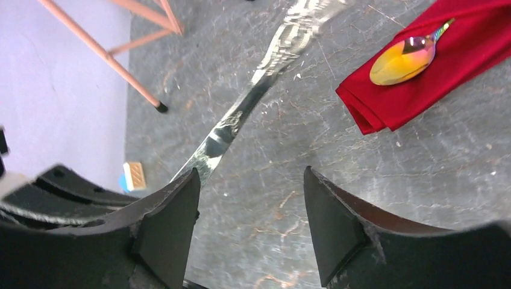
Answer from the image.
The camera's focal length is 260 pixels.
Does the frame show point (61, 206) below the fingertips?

yes

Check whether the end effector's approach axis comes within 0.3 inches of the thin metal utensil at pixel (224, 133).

no

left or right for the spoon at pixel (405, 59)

right

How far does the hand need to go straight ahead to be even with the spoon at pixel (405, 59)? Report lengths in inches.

5.8 inches

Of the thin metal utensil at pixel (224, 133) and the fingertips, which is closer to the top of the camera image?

the thin metal utensil at pixel (224, 133)

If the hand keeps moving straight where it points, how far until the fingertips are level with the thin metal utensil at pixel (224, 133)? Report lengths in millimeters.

24 millimeters

